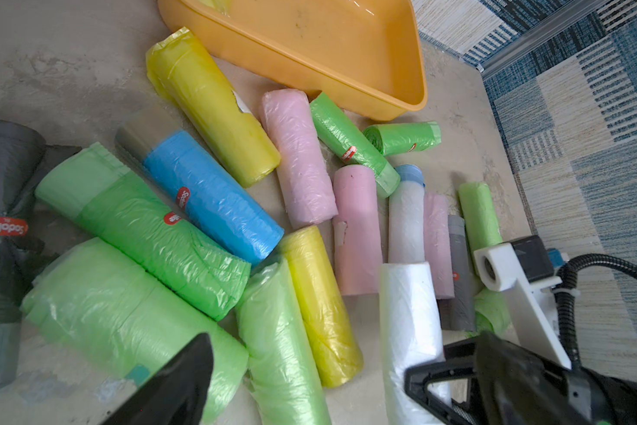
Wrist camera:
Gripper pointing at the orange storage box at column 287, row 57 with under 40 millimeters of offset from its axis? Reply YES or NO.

NO

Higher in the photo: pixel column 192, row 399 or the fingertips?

the fingertips

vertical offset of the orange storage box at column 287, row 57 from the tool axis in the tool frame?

59 millimeters up

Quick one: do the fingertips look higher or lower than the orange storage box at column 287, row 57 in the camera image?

lower

